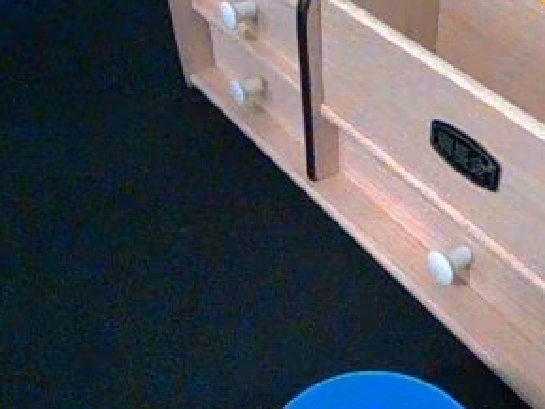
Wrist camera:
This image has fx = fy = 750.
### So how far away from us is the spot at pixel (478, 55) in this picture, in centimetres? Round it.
28

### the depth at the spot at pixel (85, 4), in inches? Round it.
19

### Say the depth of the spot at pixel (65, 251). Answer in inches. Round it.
12

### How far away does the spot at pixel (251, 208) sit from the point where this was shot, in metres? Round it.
0.32

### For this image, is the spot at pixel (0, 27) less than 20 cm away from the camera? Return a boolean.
false

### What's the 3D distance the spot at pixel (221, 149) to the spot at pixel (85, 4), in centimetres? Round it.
18

